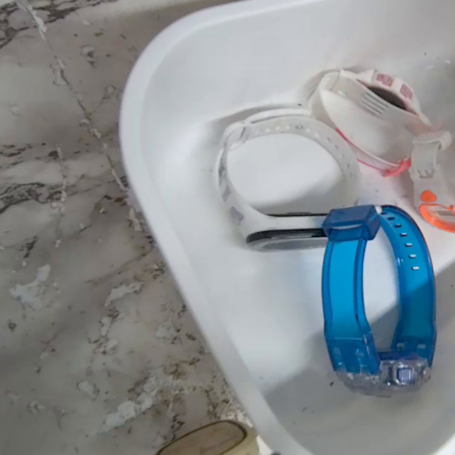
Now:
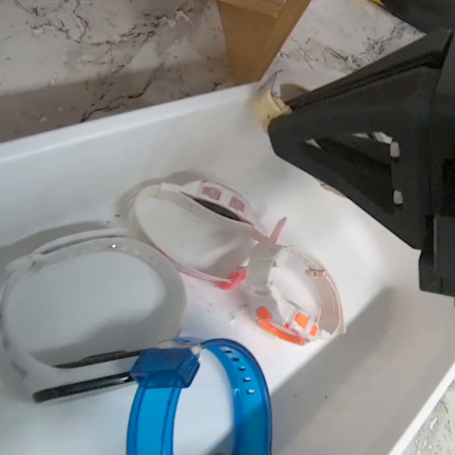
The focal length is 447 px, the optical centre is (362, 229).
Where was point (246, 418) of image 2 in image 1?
[410, 294]
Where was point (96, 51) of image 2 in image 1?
out of view
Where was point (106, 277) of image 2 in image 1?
[293, 155]
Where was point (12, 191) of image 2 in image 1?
[238, 53]
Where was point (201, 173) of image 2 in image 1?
[372, 66]
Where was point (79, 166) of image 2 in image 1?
[286, 37]
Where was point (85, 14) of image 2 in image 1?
out of view
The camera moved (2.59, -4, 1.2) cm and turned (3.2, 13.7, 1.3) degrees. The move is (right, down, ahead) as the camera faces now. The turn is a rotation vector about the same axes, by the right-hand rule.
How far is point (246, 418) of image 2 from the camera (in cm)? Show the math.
Match in image 1: (410, 294)
Lens distortion: small, but non-square pixels can throw off triangulation
Depth by eye ≈ 20.4 cm
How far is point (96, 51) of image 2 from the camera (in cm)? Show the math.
Match in image 1: out of view, so can't triangulate
Depth by eye ≈ 22.7 cm
